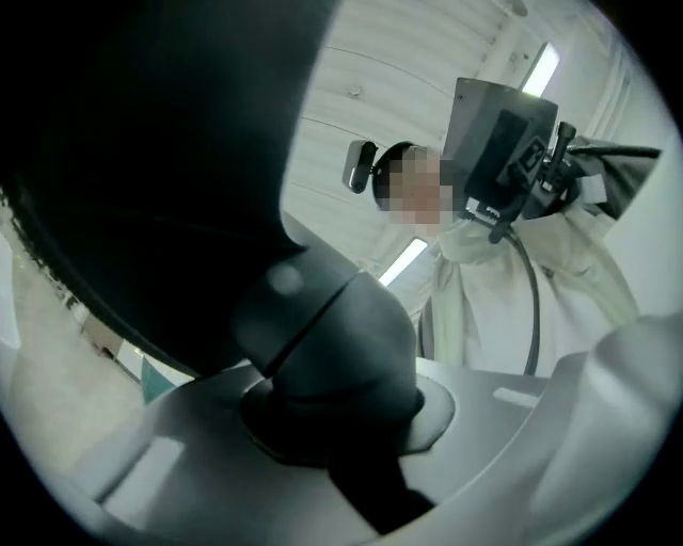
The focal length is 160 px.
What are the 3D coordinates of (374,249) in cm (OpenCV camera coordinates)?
(46.0, -30.0, 213.2)

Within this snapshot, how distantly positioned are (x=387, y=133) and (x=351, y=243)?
1370mm

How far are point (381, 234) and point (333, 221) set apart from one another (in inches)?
24.84

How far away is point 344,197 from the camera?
1727mm

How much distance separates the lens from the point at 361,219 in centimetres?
188.9

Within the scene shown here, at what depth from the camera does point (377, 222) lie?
1877 millimetres

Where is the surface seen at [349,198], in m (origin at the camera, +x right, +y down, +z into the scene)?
(0.108, -0.820, 1.727)

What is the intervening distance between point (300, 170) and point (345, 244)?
110.7cm

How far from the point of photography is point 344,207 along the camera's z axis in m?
1.815

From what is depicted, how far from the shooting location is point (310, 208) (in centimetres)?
190.0

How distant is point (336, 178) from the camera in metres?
1.580

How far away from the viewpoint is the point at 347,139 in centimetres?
126.8

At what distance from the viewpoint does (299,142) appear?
4.404ft

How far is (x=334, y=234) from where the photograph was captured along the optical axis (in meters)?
2.120

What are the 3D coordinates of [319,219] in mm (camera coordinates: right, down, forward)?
(-260, -667, 1993)
